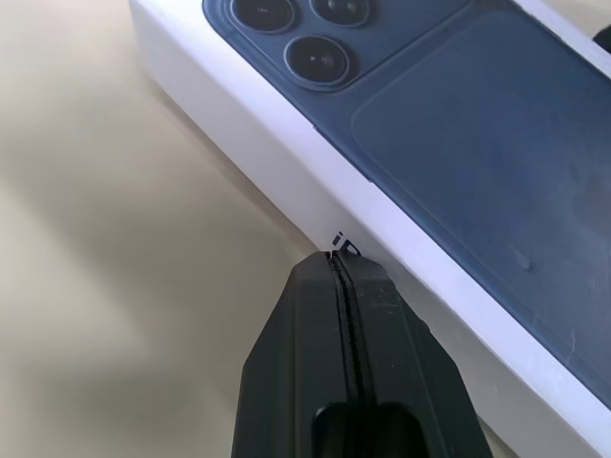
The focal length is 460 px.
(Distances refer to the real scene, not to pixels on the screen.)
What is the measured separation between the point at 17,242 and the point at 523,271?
0.113 meters

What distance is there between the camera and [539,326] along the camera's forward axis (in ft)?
0.287

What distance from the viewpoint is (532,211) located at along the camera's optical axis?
97 mm

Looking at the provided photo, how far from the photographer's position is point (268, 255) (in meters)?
0.117

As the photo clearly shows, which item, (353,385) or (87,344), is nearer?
(353,385)

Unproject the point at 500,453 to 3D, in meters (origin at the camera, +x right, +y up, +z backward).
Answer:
(0.044, -0.051, -0.103)

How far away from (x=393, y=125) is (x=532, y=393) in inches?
2.32

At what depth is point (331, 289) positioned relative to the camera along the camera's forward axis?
0.074 m

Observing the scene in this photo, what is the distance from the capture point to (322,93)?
97 mm

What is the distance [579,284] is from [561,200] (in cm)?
1.9

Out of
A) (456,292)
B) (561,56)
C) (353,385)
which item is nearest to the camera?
(353,385)

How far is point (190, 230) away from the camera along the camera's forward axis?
11.5 cm

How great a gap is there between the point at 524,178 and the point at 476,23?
4.5 cm

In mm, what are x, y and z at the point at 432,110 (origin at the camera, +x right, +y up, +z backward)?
(28, 27, -102)

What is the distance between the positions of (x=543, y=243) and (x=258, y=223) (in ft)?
0.221

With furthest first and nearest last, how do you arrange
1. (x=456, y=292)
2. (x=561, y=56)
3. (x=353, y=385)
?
(x=561, y=56) → (x=456, y=292) → (x=353, y=385)

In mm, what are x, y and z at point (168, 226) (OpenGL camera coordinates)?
(-35, 1, -114)

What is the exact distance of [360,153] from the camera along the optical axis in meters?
0.094

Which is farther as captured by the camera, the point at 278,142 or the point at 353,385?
the point at 278,142

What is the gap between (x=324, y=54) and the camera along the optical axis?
0.101m

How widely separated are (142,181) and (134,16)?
40 mm

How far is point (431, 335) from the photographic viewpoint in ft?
0.221

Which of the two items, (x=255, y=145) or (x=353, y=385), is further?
(x=255, y=145)
